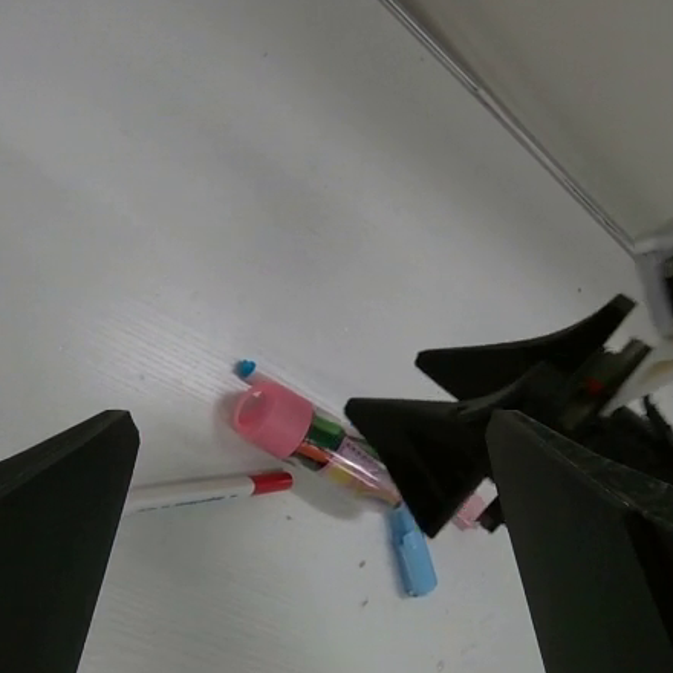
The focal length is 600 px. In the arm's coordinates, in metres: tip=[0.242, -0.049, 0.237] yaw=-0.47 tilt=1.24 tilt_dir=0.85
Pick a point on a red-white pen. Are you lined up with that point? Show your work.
Red-white pen: pixel (191, 493)
Where the gripper would land, going straight down: (81, 480)
Offset right in the image: about 0.064 m
Offset up in the image: about -0.005 m
Image right, in the arm's axes = (cos(yaw), sin(yaw)) = (cos(-0.47), sin(-0.47)) = (0.892, -0.453)
Image up, in the arm's axes = (-sin(yaw), cos(yaw)) = (0.453, 0.892)
Move = offset right * image right + offset up * image up = 0.064 * (0.892, -0.453) + (-0.005) * (0.453, 0.892) = (0.055, -0.033) m
Goal = tip + move = (0.242, -0.049) + (0.055, -0.033) = (0.297, -0.082) m
Length of the move = sqrt(0.055^2 + (-0.033)^2) = 0.064 m
Lined up (within 0.02 m)? 0.064 >= 0.02, so no
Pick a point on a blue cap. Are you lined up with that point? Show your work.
Blue cap: pixel (418, 577)
Where the gripper would land, going straight down: (81, 480)
Offset right in the image: about 0.243 m
Offset up in the image: about -0.063 m
Image right, in the arm's axes = (cos(yaw), sin(yaw)) = (cos(-0.47), sin(-0.47)) = (0.892, -0.453)
Image up, in the arm's axes = (-sin(yaw), cos(yaw)) = (0.453, 0.892)
Move = offset right * image right + offset up * image up = 0.243 * (0.892, -0.453) + (-0.063) * (0.453, 0.892) = (0.188, -0.166) m
Goal = tip + move = (0.242, -0.049) + (0.188, -0.166) = (0.430, -0.215) m
Length of the move = sqrt(0.188^2 + (-0.166)^2) = 0.251 m
Lined up (within 0.02 m)? 0.251 >= 0.02, so no
